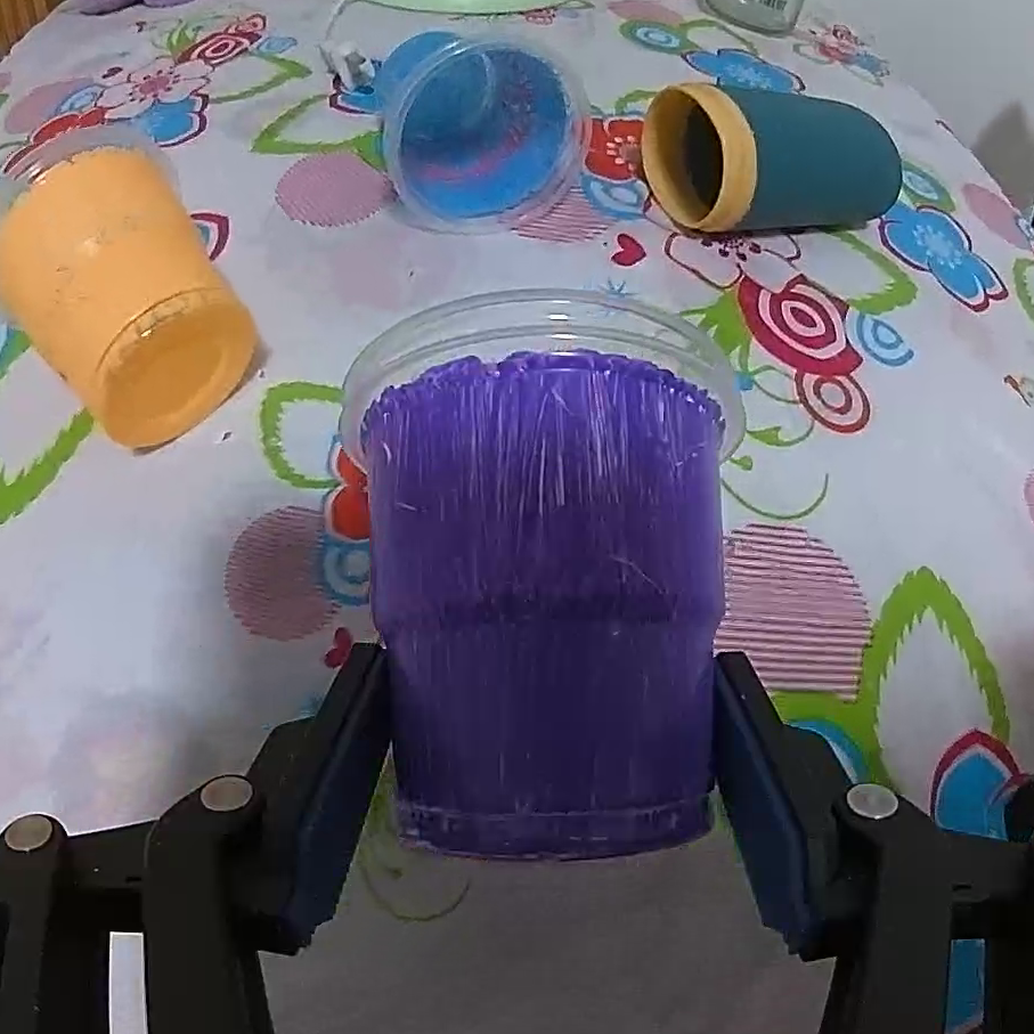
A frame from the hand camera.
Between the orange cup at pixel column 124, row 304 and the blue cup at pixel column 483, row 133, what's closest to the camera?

The orange cup

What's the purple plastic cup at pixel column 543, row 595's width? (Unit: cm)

5.5 cm

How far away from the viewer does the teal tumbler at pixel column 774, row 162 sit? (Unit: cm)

23.9 cm

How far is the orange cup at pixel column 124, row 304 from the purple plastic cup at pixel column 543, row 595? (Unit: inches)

5.3 in

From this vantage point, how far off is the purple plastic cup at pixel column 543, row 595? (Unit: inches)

3.7 in

